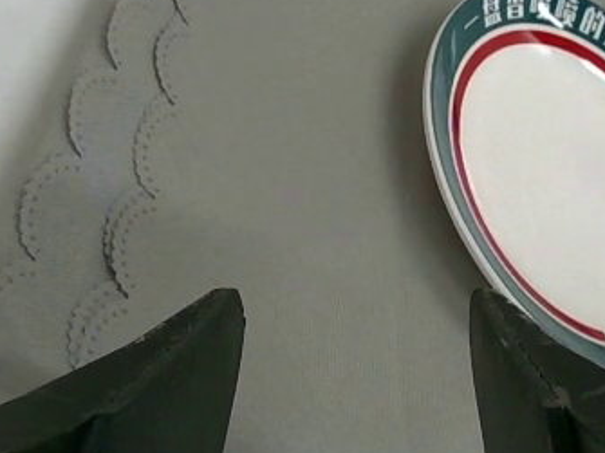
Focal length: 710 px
Q1. Tell me whether the round white green-rimmed plate @ <591, 186> sits left of the fingers. Answer yes or no.
A1. No

Q2. What distance along the pointing axis separates the jaws from the round white green-rimmed plate @ <591, 186>?
A2. 0.144 m

